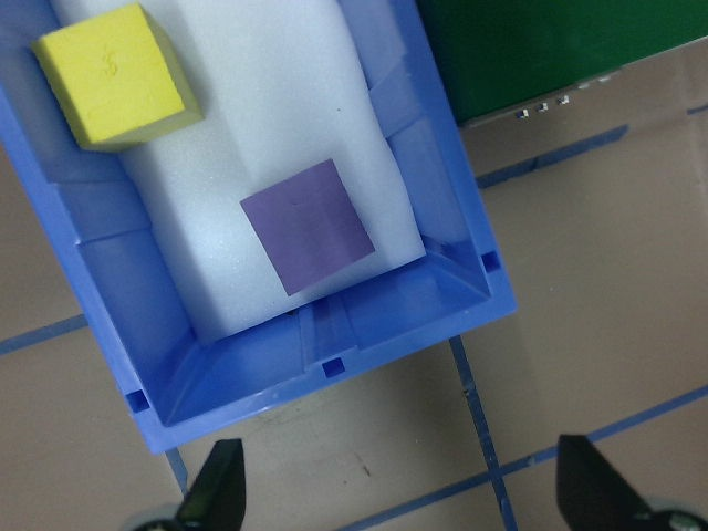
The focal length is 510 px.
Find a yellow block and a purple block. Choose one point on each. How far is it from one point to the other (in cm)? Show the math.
Yellow block: at (112, 66), depth ≈ 27.4 cm
Purple block: at (305, 221), depth ≈ 30.7 cm
Offset in the image plane ≈ 12.9 cm
Depth offset = 30.7 − 27.4 = 3.3 cm
Distance = √(offset in the image plane² + depth offset²) = √(12.9² + 3.3²) = 13.3 cm
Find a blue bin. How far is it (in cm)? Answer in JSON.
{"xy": [185, 389], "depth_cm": 29.7}
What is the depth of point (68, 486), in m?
0.402
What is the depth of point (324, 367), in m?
0.264
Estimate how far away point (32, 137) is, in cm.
24.0
